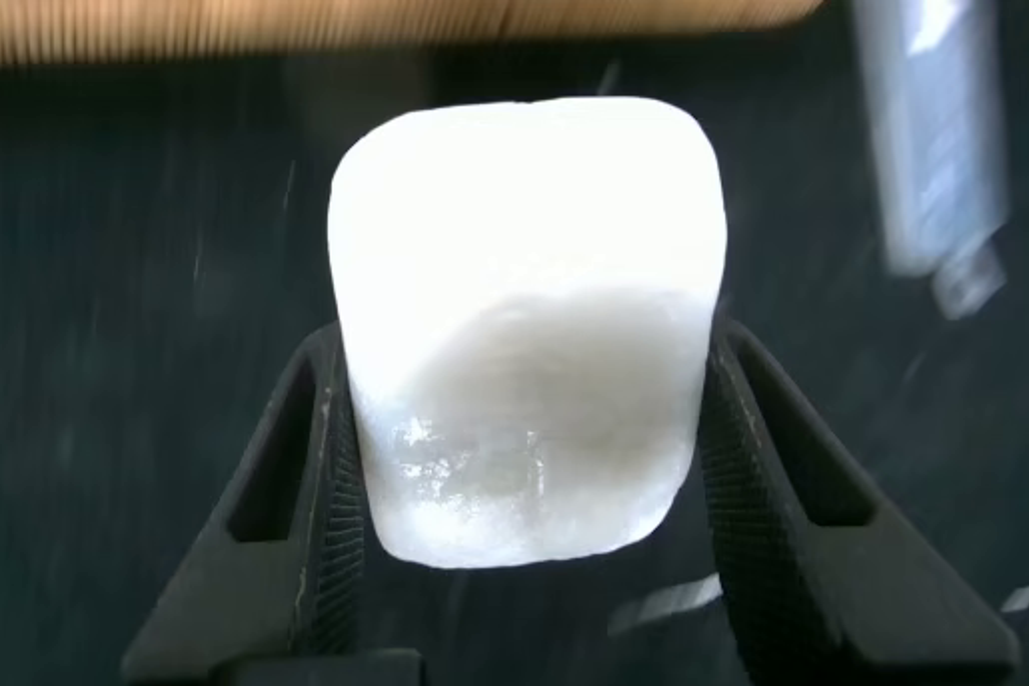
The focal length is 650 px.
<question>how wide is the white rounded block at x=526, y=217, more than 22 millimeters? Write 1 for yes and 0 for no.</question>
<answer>1</answer>
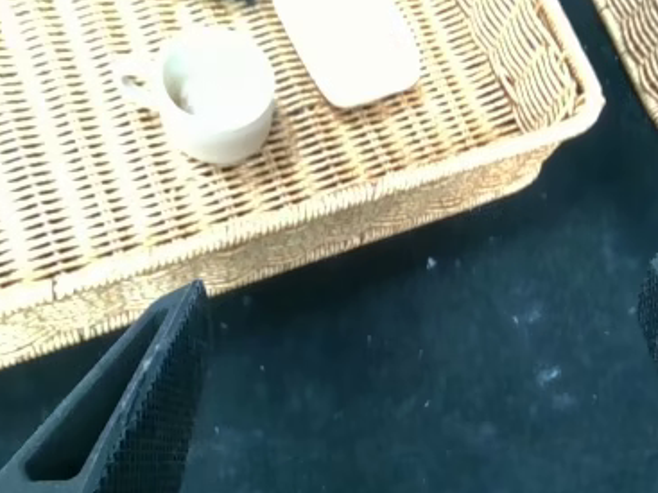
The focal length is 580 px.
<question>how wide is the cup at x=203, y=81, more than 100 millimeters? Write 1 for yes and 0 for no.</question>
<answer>0</answer>
